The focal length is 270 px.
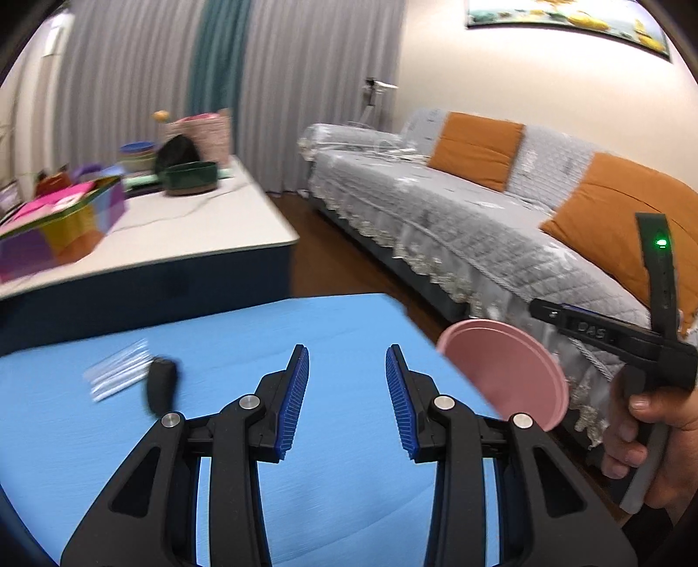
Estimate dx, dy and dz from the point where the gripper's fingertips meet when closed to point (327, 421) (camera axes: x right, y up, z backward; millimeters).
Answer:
(-21, -95, -99)

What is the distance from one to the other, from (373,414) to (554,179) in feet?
4.22

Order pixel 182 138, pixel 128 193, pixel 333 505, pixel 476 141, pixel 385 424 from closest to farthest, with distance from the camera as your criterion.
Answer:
pixel 333 505 → pixel 385 424 → pixel 128 193 → pixel 182 138 → pixel 476 141

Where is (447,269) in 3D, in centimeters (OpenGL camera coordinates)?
(29.0, 4.6, -76.0)

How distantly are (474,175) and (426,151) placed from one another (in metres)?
0.52

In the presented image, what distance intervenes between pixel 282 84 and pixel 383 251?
1.62m

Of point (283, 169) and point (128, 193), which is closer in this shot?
point (128, 193)

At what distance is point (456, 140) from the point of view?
1.24 m

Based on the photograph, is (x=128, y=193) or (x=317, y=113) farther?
(x=317, y=113)

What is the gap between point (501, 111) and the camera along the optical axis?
1.13 meters

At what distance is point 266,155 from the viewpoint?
1867mm

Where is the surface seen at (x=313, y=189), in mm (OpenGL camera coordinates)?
(-227, 597, -1594)

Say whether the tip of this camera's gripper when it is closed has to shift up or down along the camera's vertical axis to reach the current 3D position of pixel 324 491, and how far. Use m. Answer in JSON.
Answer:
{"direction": "down", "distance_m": 0.133}

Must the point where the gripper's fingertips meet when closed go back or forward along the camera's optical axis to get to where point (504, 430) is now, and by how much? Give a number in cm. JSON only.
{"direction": "back", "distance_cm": 6.6}

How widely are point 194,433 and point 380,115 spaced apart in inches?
98.12

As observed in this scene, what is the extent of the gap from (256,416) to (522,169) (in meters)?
1.44

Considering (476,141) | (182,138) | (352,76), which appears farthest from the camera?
(352,76)

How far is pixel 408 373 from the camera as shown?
0.313ft

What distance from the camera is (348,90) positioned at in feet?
6.05

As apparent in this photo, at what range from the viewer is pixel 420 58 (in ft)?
5.11

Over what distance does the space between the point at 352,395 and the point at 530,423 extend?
0.717ft

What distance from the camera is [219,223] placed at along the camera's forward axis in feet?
1.15

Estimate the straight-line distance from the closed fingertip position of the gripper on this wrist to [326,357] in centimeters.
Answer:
17.8

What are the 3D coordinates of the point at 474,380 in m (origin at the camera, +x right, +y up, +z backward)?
(0.267, -0.205, -0.504)

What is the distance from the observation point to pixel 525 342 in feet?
1.40

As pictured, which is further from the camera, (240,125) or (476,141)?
(240,125)

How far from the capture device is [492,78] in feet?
3.59
